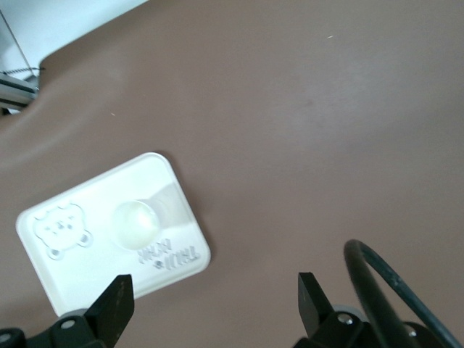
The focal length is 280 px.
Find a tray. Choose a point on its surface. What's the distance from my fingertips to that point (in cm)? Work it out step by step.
Where the fingertips would meet: at (215, 277), depth ≈ 16.4 cm
Tray: at (72, 272), depth ≈ 51.0 cm
Forward = object depth - fingertip depth = 51.0 - 16.4 = 34.6 cm
Right of the fingertips ≈ -28.6 cm
Down from the fingertips ≈ 12.0 cm
Distance = √(forward² + right² + down²) = √(34.6² + (-28.6)² + 12.0²) = 46.5 cm
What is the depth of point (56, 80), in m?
0.490
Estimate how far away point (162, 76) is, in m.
0.474
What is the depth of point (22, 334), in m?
0.101
